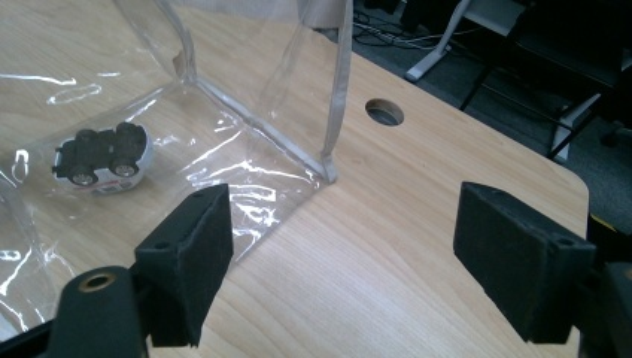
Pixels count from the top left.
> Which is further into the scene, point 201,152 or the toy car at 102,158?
point 201,152
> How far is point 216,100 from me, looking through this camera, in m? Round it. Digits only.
0.34
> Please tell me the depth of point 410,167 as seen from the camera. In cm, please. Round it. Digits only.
34
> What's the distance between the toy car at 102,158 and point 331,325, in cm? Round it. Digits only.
20
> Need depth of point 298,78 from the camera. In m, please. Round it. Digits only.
0.39
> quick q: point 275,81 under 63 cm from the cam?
Yes.
